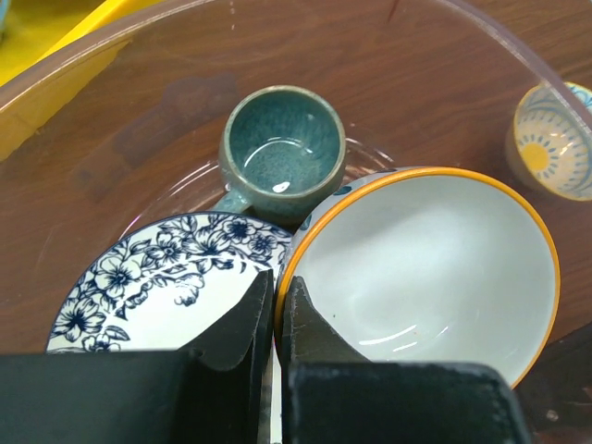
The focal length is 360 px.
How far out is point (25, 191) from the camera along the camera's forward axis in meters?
0.215

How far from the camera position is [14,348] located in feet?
0.980

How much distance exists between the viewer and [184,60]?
9.21 inches

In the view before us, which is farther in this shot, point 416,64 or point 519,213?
point 416,64

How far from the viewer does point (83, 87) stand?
0.669 feet

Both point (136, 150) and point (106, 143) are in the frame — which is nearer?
point (106, 143)

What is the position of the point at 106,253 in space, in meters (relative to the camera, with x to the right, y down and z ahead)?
(-0.134, 0.020, 0.246)

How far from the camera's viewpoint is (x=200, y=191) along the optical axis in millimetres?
338

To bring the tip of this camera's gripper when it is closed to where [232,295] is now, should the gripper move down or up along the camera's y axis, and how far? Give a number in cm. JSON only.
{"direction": "down", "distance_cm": 2.6}

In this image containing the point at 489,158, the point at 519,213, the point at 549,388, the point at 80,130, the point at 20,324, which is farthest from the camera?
the point at 489,158

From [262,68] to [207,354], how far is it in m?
0.246

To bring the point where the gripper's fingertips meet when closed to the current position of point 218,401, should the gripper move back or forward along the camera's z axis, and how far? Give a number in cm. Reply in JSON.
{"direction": "back", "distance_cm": 9.9}

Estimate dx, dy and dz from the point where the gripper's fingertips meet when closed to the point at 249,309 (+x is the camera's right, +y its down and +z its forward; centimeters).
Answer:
(-0.7, 0.0, -4.5)

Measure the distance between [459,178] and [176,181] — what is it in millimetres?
271

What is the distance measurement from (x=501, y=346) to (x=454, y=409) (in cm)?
14.8

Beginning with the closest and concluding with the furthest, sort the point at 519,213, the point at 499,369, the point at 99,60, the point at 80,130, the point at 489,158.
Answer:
the point at 519,213, the point at 499,369, the point at 99,60, the point at 80,130, the point at 489,158

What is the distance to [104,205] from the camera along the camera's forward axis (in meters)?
0.292

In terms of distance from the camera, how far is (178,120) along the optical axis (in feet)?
0.920

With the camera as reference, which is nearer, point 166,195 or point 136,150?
point 136,150

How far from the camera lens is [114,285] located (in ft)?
0.831

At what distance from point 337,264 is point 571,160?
0.365 meters

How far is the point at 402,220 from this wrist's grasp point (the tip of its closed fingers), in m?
0.061

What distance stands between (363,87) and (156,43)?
0.235 m

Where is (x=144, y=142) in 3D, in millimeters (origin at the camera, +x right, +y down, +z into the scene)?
(-120, -63, 275)

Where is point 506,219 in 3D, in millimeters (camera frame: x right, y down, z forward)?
(79, -2, 138)

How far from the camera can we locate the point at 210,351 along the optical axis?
7.4 centimetres

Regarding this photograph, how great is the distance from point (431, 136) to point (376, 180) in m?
0.301
